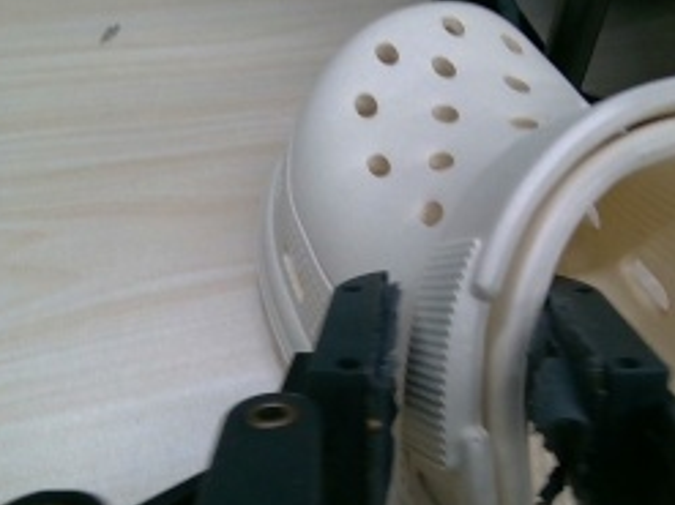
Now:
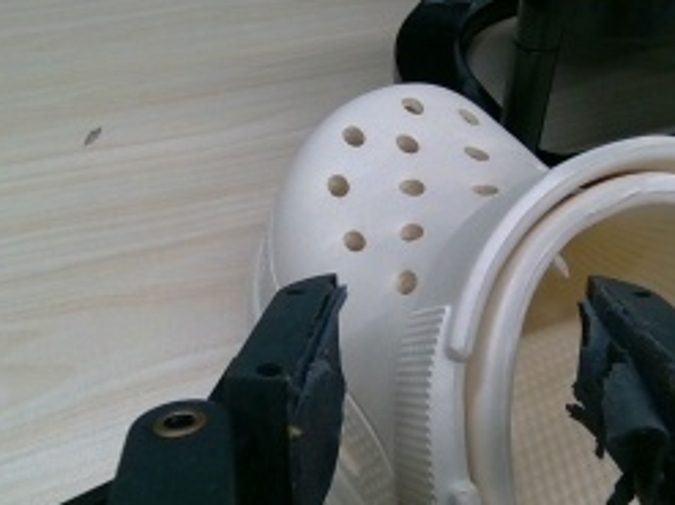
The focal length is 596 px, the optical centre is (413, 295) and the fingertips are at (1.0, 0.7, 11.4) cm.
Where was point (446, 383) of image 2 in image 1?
[468, 323]
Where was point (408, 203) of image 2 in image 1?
[440, 130]
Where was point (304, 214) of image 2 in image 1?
[327, 133]
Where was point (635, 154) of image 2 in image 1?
out of view
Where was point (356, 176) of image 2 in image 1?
[386, 96]
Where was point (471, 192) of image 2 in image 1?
[508, 124]
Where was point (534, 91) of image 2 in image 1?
[584, 24]
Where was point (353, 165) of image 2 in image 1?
[384, 84]
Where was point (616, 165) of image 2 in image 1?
out of view
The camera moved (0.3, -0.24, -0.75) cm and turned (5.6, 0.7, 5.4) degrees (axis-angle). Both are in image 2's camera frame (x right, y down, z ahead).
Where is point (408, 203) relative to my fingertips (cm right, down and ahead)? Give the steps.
Match in image 1: (440, 130)
Lens distortion: small, but the point shifts too little to triangulate reliably
Depth ≈ 16.9 cm
Right of the camera = (x - centre x) × depth / focal length = (408 - 413) × 16.9 / 596 = -0.1 cm
Down from the camera = (y - centre y) × depth / focal length = (203 - 295) × 16.9 / 596 = -2.6 cm
From the fingertips = (right, down, depth) - fingertips = (-0.1, -2.6, 16.9) - (1.0, 0.7, 11.4) = (-1.1, -3.3, 5.5) cm
Would the fingertips close on that exact spot? no
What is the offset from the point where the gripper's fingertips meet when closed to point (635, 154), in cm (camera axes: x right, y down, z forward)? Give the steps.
Match in image 1: out of view, so can't triangulate
Depth ≈ 10.7 cm
Right of the camera = (x - centre x) × depth / focal length = (635 - 413) × 10.7 / 596 = 4.0 cm
Down from the camera = (y - centre y) × depth / focal length = (154 - 295) × 10.7 / 596 = -2.5 cm
From the fingertips = (right, down, depth) - fingertips = (4.0, -2.5, 10.7) - (1.0, 0.7, 11.4) = (3.0, -3.2, -0.7) cm
Would the fingertips close on that exact spot? no
